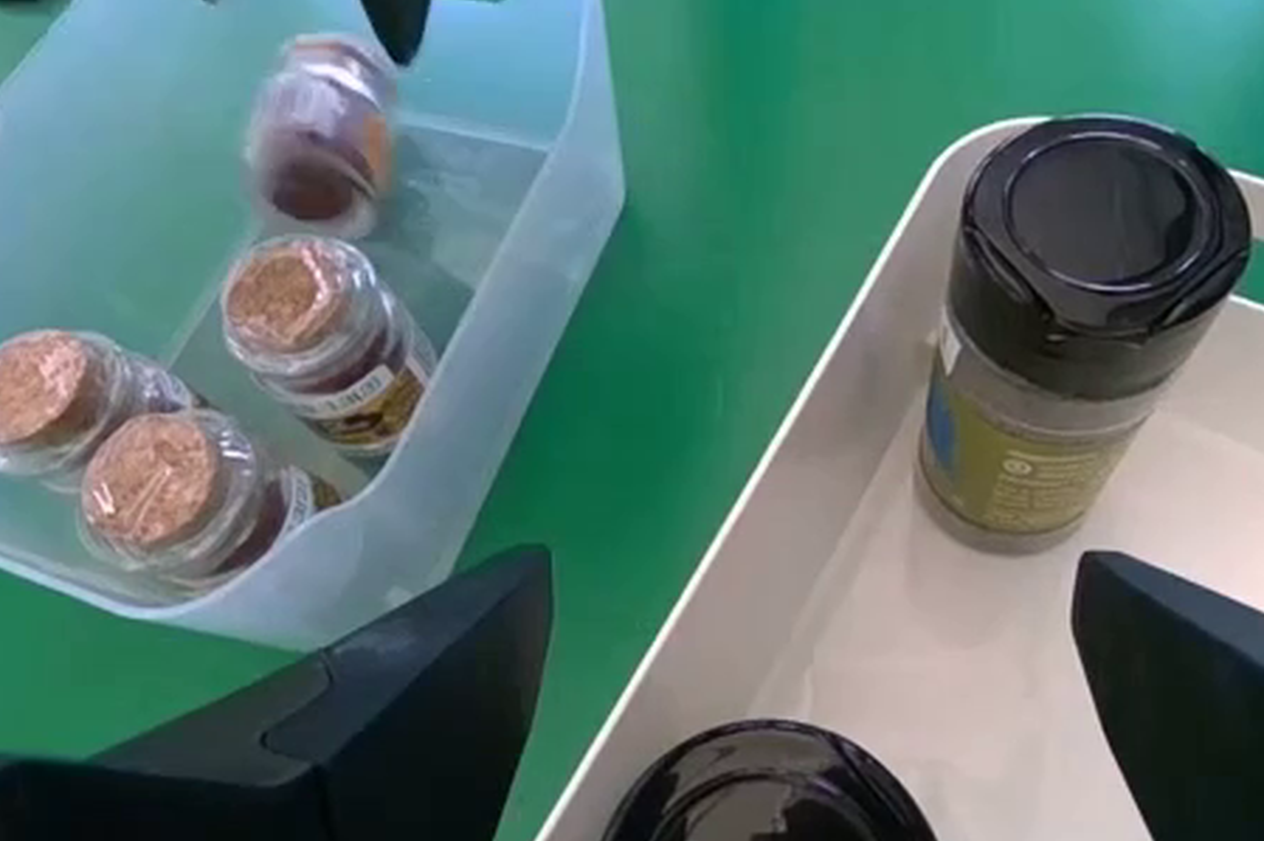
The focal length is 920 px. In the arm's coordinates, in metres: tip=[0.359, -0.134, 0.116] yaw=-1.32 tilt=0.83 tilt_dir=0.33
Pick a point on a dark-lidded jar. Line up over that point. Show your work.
Dark-lidded jar: at (769, 819)
Going straight down, the gripper lands at: (795, 753)
Error right in the image ~ -0.004 m
Error up in the image ~ -0.025 m
Image right, in the arm's axes = (cos(yaw), sin(yaw)) = (cos(-1.32), sin(-1.32)) = (0.248, -0.969)
Image up, in the arm's axes = (-sin(yaw), cos(yaw)) = (0.969, 0.248)
Move = error right * image right + error up * image up = -0.004 * (0.248, -0.969) + (-0.025) * (0.969, 0.248) = (-0.025, -0.002) m
Target = tip + move = (0.359, -0.134) + (-0.025, -0.002) = (0.334, -0.136) m
Distance to move = sqrt((-0.025)**2 + (-0.002)**2) = 0.025 m
Lined up to begin with (within 0.02 m)? 0.025 >= 0.02, so no
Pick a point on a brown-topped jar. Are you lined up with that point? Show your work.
Brown-topped jar: at (322, 139)
Going straight down, the gripper lands at: (795, 753)
Error right in the image ~ -0.135 m
Error up in the image ~ 0.172 m
Image right, in the arm's axes = (cos(yaw), sin(yaw)) = (cos(-1.32), sin(-1.32)) = (0.248, -0.969)
Image up, in the arm's axes = (-sin(yaw), cos(yaw)) = (0.969, 0.248)
Move = error right * image right + error up * image up = -0.135 * (0.248, -0.969) + 0.172 * (0.969, 0.248) = (0.133, 0.173) m
Target = tip + move = (0.359, -0.134) + (0.133, 0.173) = (0.492, 0.039) m
Distance to move = sqrt(0.133**2 + 0.173**2) = 0.218 m
Lined up (within 0.02 m)? 0.218 >= 0.02, so no
